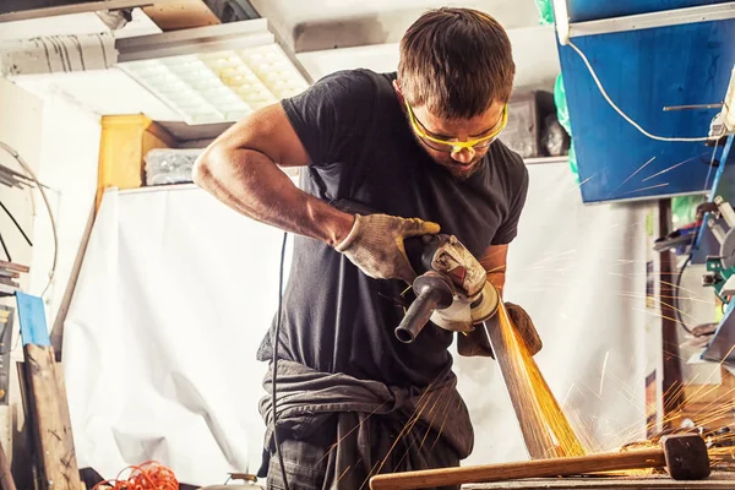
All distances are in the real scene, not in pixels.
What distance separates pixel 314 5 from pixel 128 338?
2103mm

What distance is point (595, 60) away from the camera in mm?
2152

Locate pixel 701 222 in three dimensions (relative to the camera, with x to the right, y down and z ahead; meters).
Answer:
(1.26, -0.09, 2.85)

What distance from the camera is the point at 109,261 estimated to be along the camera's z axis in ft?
14.3

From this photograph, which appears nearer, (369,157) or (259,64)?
(369,157)

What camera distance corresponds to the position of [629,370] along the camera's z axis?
3566 millimetres

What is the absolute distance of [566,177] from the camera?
385cm

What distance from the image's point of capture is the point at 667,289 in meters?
3.67

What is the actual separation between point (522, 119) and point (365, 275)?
2.50 meters

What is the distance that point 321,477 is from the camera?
65.4 inches

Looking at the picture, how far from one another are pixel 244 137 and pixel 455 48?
0.48m

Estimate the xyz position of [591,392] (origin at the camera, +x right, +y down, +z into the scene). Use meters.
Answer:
(1.08, 0.71, 3.62)

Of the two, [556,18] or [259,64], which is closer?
[556,18]

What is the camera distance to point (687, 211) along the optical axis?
3354 millimetres

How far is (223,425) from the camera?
4.02 meters

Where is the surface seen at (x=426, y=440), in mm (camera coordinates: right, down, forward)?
(138, 454, 1745)

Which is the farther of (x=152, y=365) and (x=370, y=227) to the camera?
(x=152, y=365)

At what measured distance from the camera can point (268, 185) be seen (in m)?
1.58

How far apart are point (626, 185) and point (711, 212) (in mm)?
874

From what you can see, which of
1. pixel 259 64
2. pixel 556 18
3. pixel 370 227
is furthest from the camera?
pixel 259 64

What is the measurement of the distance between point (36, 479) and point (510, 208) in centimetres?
281

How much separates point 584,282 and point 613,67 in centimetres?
173

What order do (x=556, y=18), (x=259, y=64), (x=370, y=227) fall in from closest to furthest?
(x=370, y=227) → (x=556, y=18) → (x=259, y=64)
